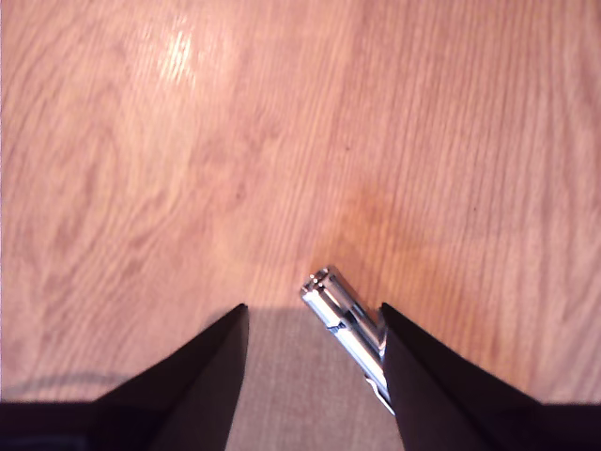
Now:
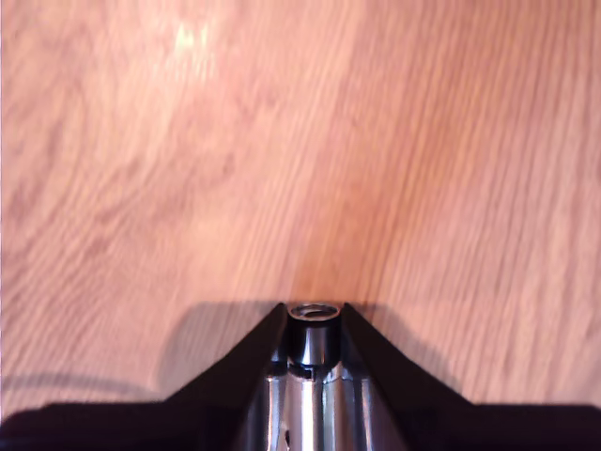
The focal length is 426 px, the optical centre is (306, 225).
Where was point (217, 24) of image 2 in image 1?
[225, 73]
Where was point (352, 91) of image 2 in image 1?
[343, 122]
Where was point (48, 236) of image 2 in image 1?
[90, 261]
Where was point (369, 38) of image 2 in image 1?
[355, 76]
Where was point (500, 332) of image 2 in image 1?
[485, 322]
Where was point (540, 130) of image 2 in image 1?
[509, 144]
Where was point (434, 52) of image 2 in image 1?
[412, 83]
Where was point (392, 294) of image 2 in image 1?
[389, 294]
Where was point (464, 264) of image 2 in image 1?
[450, 265]
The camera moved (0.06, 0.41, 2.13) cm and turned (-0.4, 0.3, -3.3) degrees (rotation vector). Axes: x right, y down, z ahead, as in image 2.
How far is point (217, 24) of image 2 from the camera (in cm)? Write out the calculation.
Same point in image 1: (225, 73)
Lens distortion: small
With the camera's turn undone = (225, 73) rotated by (0.4, -0.3, 3.3) degrees = (231, 65)
Shift in y = 65 - 24 = 41 px
Pixels from centre = 65 - 225 = -160 px
Depth = (focal length · move down - pixels from centre · move ahead) / shift = (426 · 0.41 - (-160) · 2.13) / 41 = (174.66 - (-340.8)) / 41 = 515.46 / 41 = 12.6 cm
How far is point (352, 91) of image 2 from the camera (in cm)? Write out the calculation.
Same point in image 1: (343, 122)
Lens distortion: small
With the camera's turn undone = (343, 122) rotated by (0.4, -0.3, 3.3) degrees = (347, 121)
Shift in y = 121 - 91 = 30 px
Pixels from centre = 121 - 225 = -104 px
Depth = (focal length · move down - pixels from centre · move ahead) / shift = (426 · 0.41 - (-104) · 2.13) / 30 = (174.66 - (-221.52)) / 30 = 396.18 / 30 = 13.2 cm
